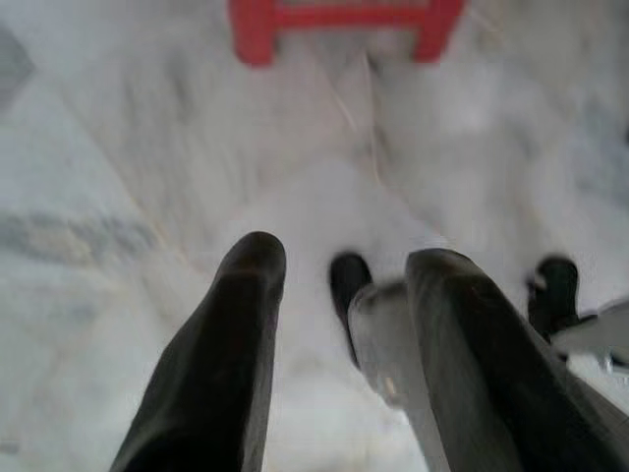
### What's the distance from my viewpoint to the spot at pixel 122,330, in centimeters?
62.1 cm.

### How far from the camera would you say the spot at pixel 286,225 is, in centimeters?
63.0 cm.

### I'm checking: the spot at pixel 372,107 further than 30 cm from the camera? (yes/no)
Yes.

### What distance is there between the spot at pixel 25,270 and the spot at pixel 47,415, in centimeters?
23.0 cm.

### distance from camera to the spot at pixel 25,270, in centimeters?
61.5 cm.

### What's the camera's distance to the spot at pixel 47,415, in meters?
0.617 m.

